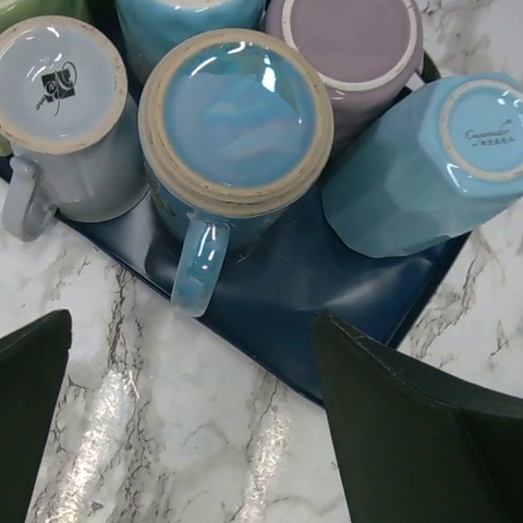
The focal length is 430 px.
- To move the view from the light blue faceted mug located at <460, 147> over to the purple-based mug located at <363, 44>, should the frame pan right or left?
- left
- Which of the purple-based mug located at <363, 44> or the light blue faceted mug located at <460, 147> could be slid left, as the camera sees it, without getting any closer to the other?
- the purple-based mug
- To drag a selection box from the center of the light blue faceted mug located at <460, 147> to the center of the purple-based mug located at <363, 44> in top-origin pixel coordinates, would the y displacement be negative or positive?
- negative
